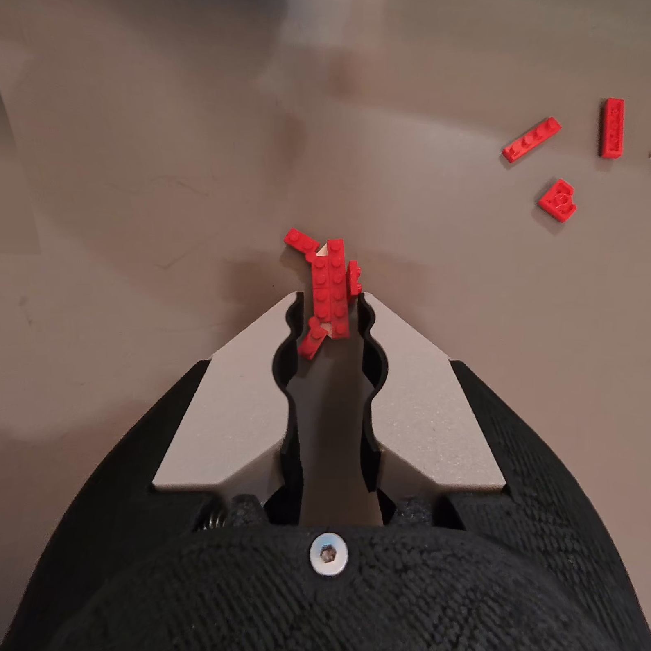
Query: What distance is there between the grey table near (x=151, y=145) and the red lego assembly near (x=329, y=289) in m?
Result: 0.126 m.
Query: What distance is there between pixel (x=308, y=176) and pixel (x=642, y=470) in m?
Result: 0.209 m.
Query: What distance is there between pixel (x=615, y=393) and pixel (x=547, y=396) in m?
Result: 0.032 m.
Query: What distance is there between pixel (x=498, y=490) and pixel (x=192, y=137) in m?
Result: 0.205 m.
